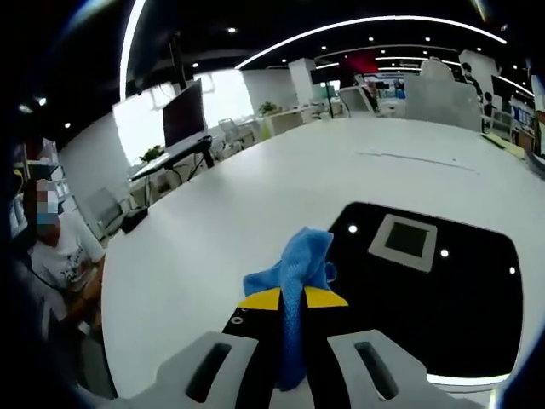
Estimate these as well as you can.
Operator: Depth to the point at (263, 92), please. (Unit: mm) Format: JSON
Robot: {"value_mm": 4931}
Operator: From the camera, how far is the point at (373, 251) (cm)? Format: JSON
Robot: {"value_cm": 14.3}
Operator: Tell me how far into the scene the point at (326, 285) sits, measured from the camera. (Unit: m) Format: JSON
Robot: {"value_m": 0.119}
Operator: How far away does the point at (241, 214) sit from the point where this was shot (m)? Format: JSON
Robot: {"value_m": 0.262}
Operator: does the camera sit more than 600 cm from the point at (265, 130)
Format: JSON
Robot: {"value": false}
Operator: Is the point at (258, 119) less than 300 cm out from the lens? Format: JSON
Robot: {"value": false}
